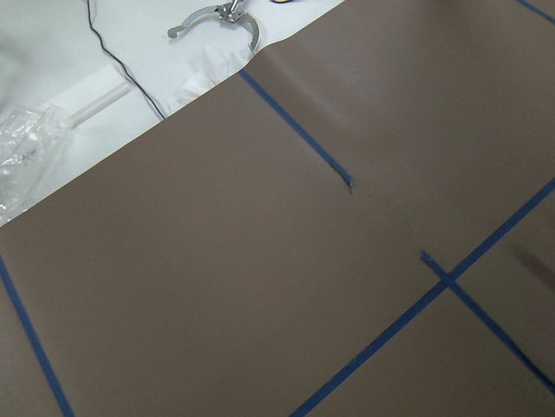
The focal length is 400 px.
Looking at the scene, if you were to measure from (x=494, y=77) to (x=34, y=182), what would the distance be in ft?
2.324

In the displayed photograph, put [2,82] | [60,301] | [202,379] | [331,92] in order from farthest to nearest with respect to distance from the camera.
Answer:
[2,82]
[331,92]
[60,301]
[202,379]

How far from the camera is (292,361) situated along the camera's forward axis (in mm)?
425

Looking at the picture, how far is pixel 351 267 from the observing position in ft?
1.513

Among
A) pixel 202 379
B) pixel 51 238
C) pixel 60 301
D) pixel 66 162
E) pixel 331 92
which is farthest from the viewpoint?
pixel 66 162

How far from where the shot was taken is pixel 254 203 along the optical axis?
0.503 meters

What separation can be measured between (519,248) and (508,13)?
371 millimetres

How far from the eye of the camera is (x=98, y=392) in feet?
1.402

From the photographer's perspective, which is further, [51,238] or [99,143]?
[99,143]

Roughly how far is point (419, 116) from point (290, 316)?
31.1cm

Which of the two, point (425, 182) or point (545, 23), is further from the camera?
point (545, 23)

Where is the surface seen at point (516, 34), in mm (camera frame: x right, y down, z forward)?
(345, -255, 580)

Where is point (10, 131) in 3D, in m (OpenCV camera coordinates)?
(-0.448, -0.133, 0.673)

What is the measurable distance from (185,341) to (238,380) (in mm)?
73

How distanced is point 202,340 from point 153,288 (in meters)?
0.086

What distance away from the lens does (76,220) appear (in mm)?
512

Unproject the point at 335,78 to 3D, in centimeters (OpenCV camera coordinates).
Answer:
(8.1, -18.8, 57.3)

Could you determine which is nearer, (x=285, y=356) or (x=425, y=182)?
(x=285, y=356)

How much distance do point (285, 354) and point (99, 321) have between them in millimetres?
215

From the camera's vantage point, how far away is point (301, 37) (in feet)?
1.998

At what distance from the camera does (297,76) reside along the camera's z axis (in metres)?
0.580

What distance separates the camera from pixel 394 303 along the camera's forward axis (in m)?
0.441

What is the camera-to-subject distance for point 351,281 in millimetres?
454
